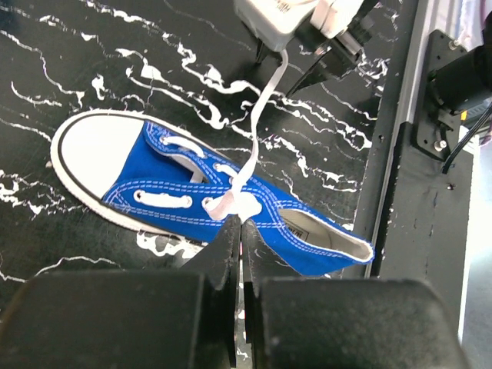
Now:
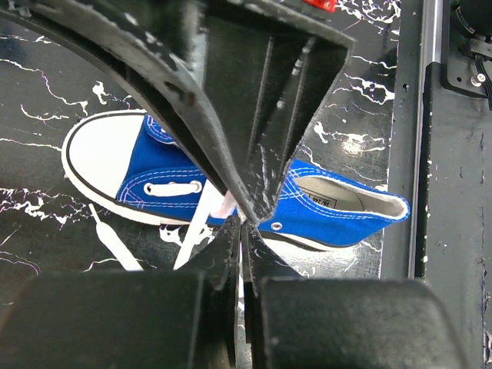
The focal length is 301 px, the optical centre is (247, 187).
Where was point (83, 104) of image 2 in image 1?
[79, 94]
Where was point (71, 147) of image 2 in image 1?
[64, 140]
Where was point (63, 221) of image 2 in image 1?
[37, 211]
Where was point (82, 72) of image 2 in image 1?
[84, 62]
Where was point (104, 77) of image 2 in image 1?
[107, 72]
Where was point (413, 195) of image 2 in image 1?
[372, 237]
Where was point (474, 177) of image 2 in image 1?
[425, 229]
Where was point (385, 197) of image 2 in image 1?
[354, 240]
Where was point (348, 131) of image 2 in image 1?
[327, 170]
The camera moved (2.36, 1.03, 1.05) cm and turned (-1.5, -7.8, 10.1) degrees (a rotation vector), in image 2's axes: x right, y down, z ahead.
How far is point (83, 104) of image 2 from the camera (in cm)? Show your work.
In image 1: (79, 94)
Lens distortion: small
With the camera's turn undone = (79, 94) rotated by (1.5, 7.8, -10.1) degrees = (115, 117)
Parallax in x = 115 − 83 = 32 px
Pixels from centre = 115 − 247 = -132 px
Depth = (focal length × move right − pixels from centre × move ahead) ÷ parallax = (301 × 2.36 − (-132) × 1.05) ÷ 32 = (710.36 − (-138.6)) ÷ 32 = 848.96 ÷ 32 = 26.5 cm
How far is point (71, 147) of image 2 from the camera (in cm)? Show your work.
In image 1: (64, 140)
Lens distortion: small
With the camera's turn undone = (64, 140) rotated by (1.5, 7.8, -10.1) degrees = (110, 163)
Parallax in x = 110 − 71 = 39 px
Pixels from centre = 110 − 247 = -137 px
Depth = (focal length × move right − pixels from centre × move ahead) ÷ parallax = (301 × 2.36 − (-137) × 1.05) ÷ 39 = (710.36 − (-143.85)) ÷ 39 = 854.21 ÷ 39 = 21.9 cm
